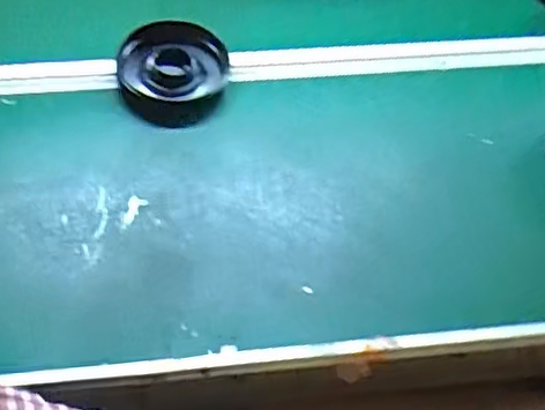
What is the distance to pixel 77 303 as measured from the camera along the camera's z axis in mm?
558

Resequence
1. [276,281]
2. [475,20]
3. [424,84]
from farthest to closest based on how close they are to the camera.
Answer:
[475,20] → [424,84] → [276,281]

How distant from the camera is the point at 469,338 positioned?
23.67 inches

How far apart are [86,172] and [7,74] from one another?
0.533ft

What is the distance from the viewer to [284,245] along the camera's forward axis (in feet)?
2.080

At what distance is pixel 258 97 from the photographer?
0.736 m

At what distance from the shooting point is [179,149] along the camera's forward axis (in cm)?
67.2

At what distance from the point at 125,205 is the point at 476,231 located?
336mm

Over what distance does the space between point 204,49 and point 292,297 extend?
302 millimetres

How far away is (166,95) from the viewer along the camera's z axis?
71.2 cm

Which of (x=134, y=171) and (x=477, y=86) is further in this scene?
(x=477, y=86)

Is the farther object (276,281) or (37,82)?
(37,82)

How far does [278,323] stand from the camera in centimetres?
58.2

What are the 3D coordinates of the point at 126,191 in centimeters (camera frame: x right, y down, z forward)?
(-14.0, -1.3, 63.1)

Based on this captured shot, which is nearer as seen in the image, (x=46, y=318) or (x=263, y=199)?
(x=46, y=318)

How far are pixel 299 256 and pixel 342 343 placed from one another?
92 mm

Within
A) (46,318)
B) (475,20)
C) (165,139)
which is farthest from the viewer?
(475,20)

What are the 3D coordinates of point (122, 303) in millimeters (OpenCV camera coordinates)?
(-127, 83, 562)

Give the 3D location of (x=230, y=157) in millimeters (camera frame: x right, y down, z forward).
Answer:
(-44, -47, 674)

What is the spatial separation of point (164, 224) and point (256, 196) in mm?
95

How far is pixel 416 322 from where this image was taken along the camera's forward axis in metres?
0.611

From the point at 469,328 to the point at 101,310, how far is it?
0.314 m

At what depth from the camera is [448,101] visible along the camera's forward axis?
0.788 metres
